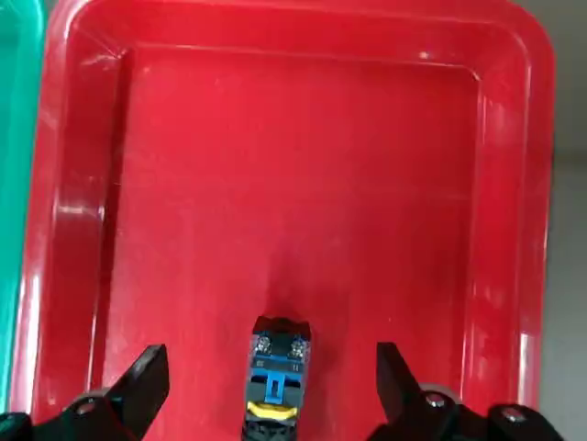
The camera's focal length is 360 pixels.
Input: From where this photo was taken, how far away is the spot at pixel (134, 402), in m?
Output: 0.112 m from the camera.
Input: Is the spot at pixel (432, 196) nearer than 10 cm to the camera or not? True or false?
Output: False
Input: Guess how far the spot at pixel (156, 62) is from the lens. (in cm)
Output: Approximately 20.9 cm.
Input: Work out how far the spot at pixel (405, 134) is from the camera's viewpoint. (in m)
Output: Roughly 0.207 m from the viewpoint.
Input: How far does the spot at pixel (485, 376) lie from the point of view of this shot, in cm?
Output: It's about 18.9 cm away.
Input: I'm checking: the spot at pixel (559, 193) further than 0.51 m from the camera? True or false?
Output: False
